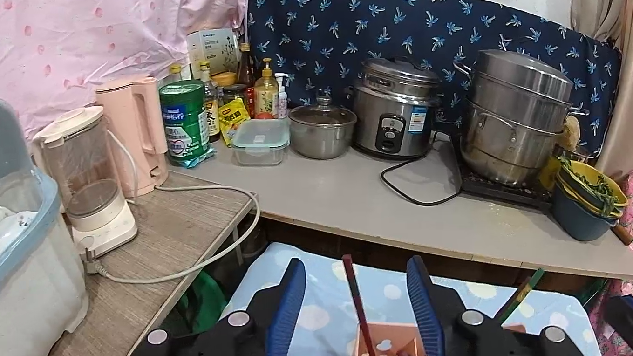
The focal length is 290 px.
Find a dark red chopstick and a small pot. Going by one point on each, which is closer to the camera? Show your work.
Dark red chopstick: pixel (360, 315), depth ≈ 24.5 cm
Small pot: pixel (322, 129), depth ≈ 72.4 cm
Compare the depths: 24.5 < 72.4
Answer: dark red chopstick
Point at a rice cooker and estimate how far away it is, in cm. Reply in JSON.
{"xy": [394, 110], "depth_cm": 71.9}
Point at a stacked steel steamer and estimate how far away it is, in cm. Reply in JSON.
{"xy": [517, 119], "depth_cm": 57.1}
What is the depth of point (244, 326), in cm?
7.1
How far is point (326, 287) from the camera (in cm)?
44.8
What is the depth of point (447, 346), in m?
0.067
